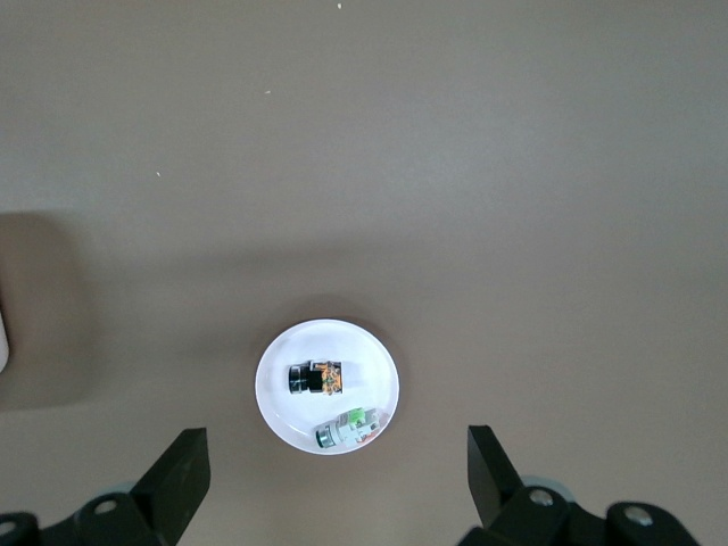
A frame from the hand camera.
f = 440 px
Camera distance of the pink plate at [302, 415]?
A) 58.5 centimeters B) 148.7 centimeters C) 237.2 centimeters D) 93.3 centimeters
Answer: A
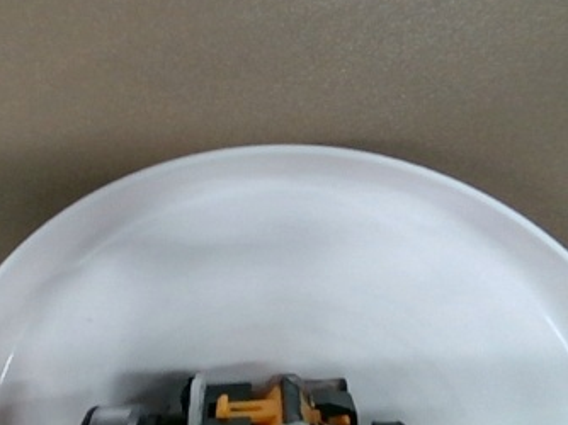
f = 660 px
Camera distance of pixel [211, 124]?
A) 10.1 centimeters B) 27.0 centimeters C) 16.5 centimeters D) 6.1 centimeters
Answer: C
